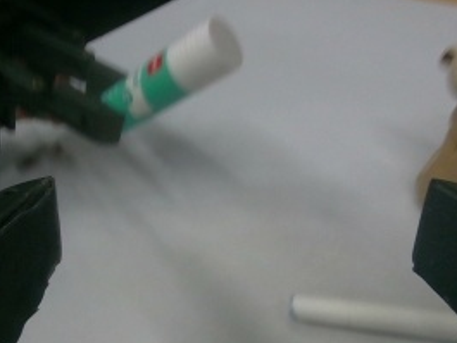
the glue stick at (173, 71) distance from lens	0.169 meters
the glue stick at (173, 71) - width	0.023 meters
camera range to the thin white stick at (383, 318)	0.170 meters
